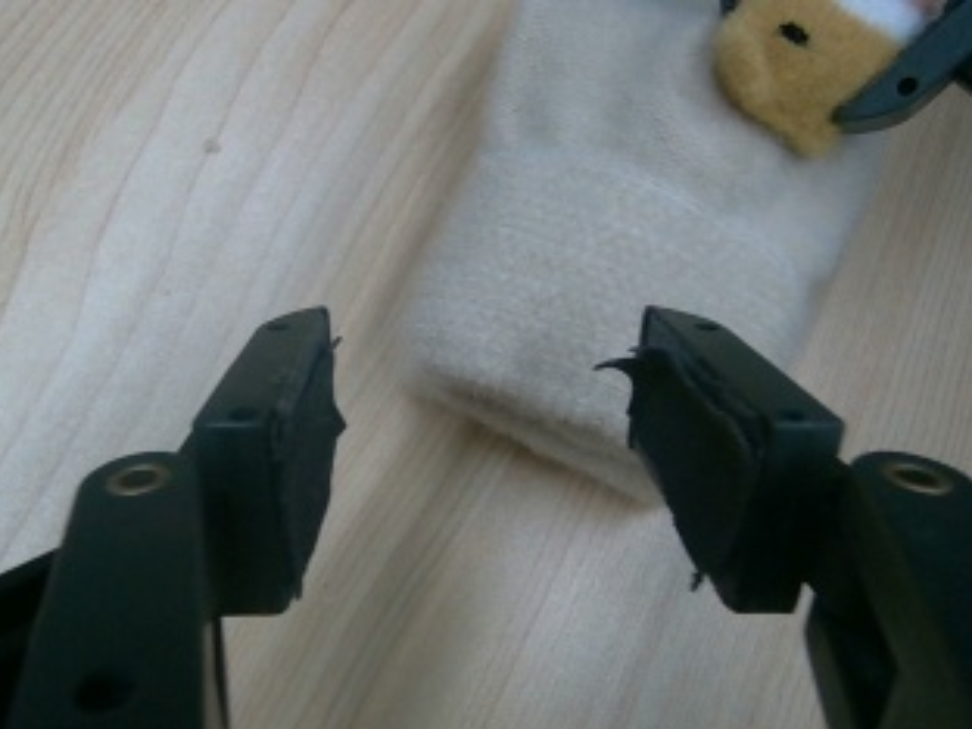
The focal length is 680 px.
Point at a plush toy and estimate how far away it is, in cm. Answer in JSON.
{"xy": [805, 51], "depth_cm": 12.9}
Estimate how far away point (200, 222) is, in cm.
16.7
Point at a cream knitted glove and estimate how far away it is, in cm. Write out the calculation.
Location: (640, 204)
Endpoints: (538, 449), (711, 62)
Size in the image = sqrt((711 - 538)^2 + (449 - 62)^2) = 424 px
Physical size ≈ 8.8 cm
Depth = focal length * physical size / size in the image = 680 * 8.8 / 424 = 14.1 cm
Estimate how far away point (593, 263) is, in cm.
13.7
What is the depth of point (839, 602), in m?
0.07
